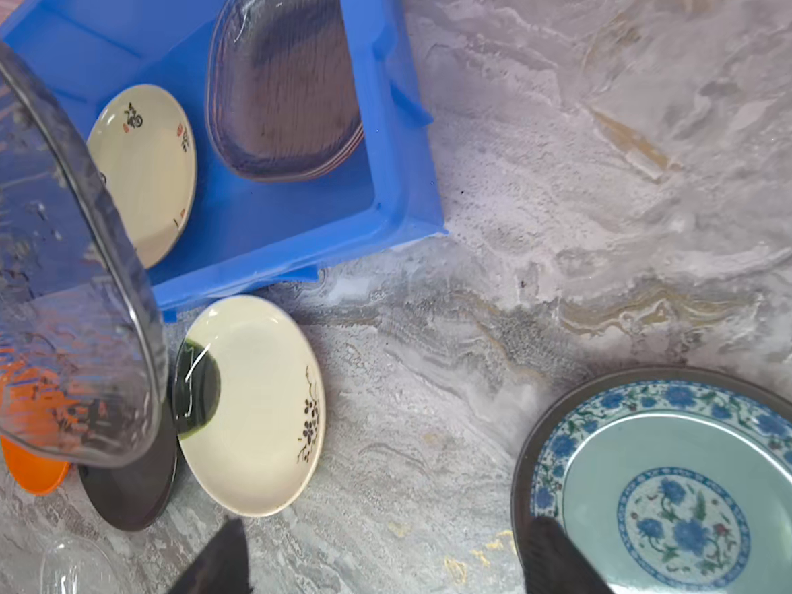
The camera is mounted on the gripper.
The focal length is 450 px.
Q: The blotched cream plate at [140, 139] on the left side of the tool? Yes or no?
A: yes
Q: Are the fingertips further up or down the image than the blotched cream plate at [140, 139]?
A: The fingertips are further down in the image.
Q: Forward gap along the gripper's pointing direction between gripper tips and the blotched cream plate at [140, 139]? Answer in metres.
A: About 0.357 metres.
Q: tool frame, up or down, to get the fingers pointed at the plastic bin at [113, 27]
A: It's up in the gripper's frame.
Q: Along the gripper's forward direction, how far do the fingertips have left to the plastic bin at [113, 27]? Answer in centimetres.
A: 35.0 centimetres or so.
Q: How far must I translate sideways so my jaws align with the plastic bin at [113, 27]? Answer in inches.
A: From here, 8.6 inches left.
